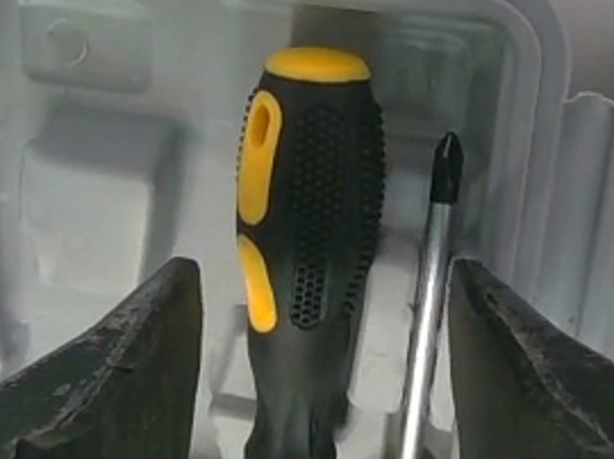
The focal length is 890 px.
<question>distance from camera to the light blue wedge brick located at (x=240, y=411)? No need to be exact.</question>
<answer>Not in view.</answer>
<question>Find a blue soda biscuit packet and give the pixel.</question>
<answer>Blue soda biscuit packet not visible.</answer>
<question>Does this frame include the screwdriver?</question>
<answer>Yes.</answer>
